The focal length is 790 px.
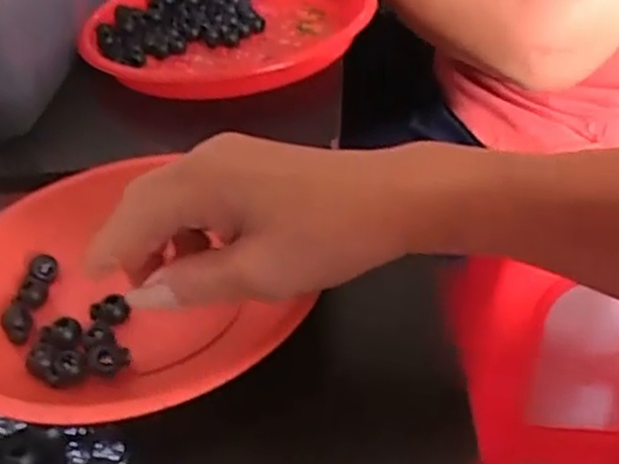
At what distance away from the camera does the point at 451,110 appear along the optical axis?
2.758 ft

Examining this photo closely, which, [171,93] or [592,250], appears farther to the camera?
[171,93]

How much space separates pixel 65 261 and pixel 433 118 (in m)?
0.498

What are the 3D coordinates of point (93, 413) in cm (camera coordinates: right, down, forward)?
(-8.8, 7.5, 32.3)

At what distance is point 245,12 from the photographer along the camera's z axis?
68.9cm

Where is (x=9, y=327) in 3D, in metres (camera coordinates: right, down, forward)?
(-0.150, 0.048, 0.393)

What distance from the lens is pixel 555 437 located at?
1.018m

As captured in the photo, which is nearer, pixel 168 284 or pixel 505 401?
pixel 168 284

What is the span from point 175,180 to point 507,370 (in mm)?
764

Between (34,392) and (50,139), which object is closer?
(34,392)

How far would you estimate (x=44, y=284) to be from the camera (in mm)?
422

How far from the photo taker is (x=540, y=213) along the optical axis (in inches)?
11.81

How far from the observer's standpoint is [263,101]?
0.610m

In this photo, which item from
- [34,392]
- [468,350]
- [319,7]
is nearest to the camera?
[34,392]

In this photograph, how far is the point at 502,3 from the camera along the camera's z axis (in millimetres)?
654

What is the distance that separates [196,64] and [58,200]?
0.219m

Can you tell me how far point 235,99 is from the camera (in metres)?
0.606

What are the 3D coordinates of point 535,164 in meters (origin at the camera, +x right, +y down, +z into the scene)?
(0.090, -0.027, 0.314)

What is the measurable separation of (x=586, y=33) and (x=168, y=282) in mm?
465

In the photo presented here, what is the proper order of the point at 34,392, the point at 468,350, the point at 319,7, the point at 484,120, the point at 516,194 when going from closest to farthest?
the point at 516,194 < the point at 34,392 < the point at 319,7 < the point at 484,120 < the point at 468,350

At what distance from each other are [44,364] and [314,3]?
46.1 centimetres

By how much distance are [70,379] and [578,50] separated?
0.490 meters

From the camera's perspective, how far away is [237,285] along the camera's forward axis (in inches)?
11.95
